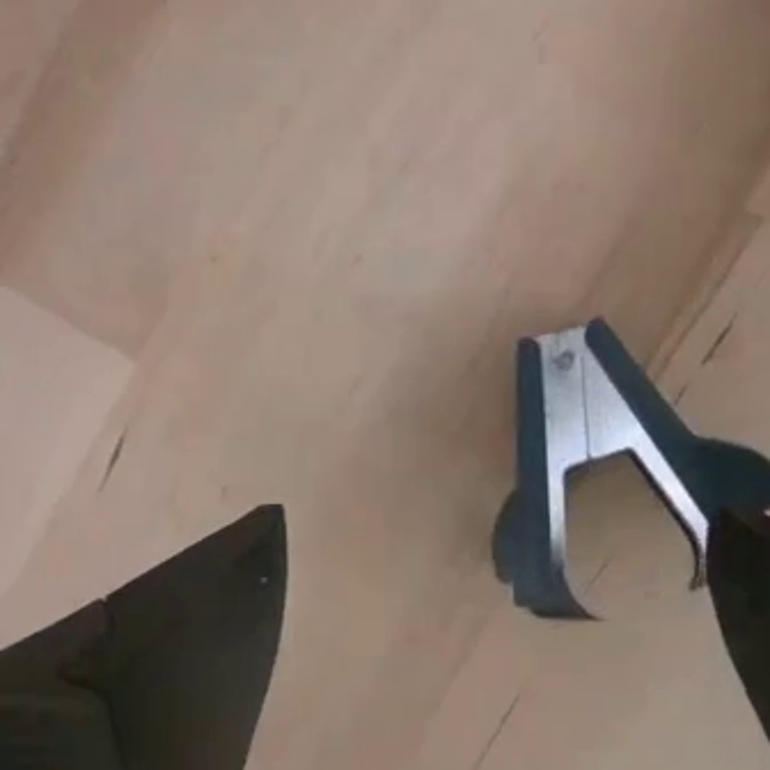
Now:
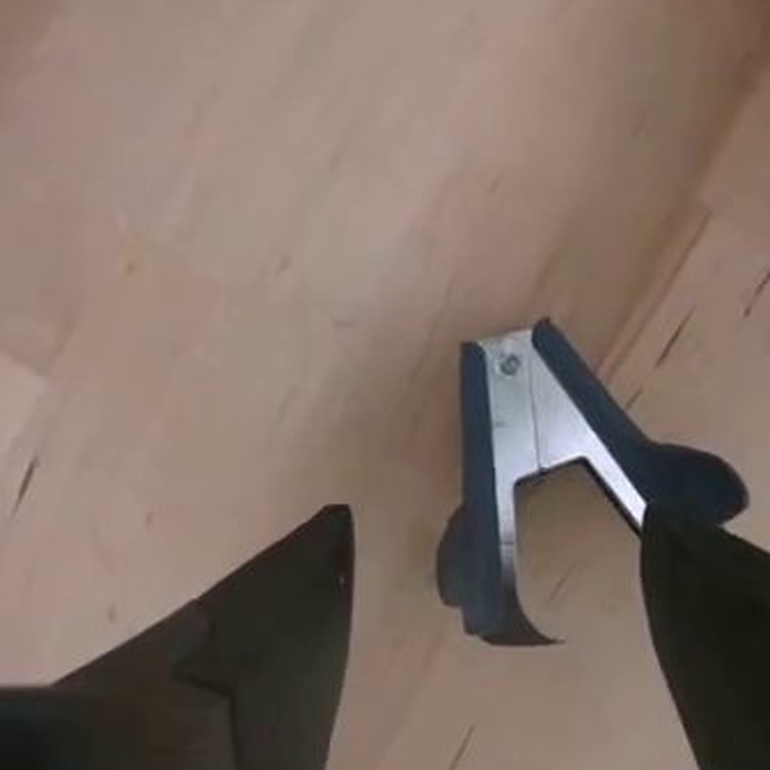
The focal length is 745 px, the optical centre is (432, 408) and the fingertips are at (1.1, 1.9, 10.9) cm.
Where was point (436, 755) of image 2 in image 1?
[484, 719]
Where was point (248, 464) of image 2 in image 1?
[315, 445]
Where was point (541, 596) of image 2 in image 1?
[587, 576]
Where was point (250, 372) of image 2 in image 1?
[320, 360]
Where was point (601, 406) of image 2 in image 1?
[649, 402]
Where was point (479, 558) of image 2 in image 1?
[530, 539]
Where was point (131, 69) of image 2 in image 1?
[223, 78]
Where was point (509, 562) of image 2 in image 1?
[558, 544]
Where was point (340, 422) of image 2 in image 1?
[402, 409]
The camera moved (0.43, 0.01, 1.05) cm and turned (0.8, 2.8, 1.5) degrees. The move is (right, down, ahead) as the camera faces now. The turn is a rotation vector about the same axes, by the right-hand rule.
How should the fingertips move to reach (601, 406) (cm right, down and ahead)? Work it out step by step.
Same point in image 1: (649, 402)
Lens distortion: small
With the camera's turn undone = (649, 402) rotated by (-0.8, -2.8, -1.5) degrees = (610, 407)
Parallax in x = 610 - 601 = 9 px, too small to triangulate
Depth ≈ 13.2 cm
Right of the camera = (x - centre x) × depth / focal length = (601 - 432) × 13.2 / 745 = 3.0 cm
Down from the camera = (y - centre y) × depth / focal length = (406 - 408) × 13.2 / 745 = 0.0 cm
Offset = (right, down, depth) - fingertips = (3.0, 0.0, 13.2) - (1.1, 1.9, 10.9) = (1.9, -1.9, 2.3) cm
Between the fingers? no
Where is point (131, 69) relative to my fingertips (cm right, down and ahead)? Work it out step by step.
Same point in image 1: (223, 78)
Lens distortion: small
With the camera's turn undone = (223, 78) rotated by (-0.8, -2.8, -1.5) degrees = (176, 92)
Parallax in x = 176 - 131 = 45 px
Pixels from centre = 176 - 432 = -256 px
Depth = (focal length × move right - pixels from centre × move ahead) / parallax = (745 × 0.43 - (-256) × 1.05) / 45 = (320.35 - (-268.8)) / 45 = 589.15 / 45 = 13.1 cm
Right of the camera = (x - centre x) × depth / focal length = (131 - 432) × 13.1 / 745 = -5.3 cm
Down from the camera = (y - centre y) × depth / focal length = (69 - 408) × 13.1 / 745 = -6.0 cm
Offset = (right, down, depth) - fingertips = (-5.3, -6.0, 13.1) - (1.1, 1.9, 10.9) = (-6.4, -7.9, 2.2) cm
Between the fingers? no
